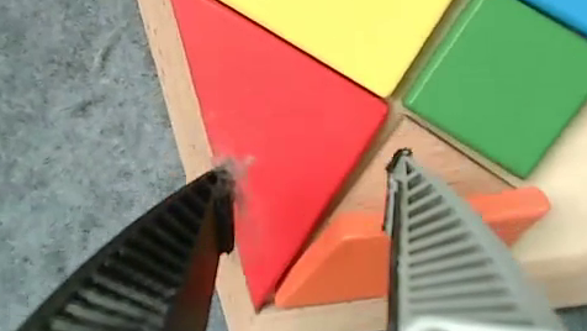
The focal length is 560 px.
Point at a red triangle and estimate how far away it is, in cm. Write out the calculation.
Pixel: (278, 111)
Edges: (210, 142), (378, 97)
Size in pixels = √((378 - 210)² + (142 - 97)²) = 174 px
Real size ≈ 4.7 cm
Distance = focal length · real size / size in pixels = 560 · 4.7 / 174 = 15.1 cm
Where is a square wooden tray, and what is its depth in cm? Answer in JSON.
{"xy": [148, 0], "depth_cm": 15.0}
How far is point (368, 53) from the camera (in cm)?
14.0
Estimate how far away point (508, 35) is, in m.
0.133
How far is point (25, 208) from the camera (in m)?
0.176
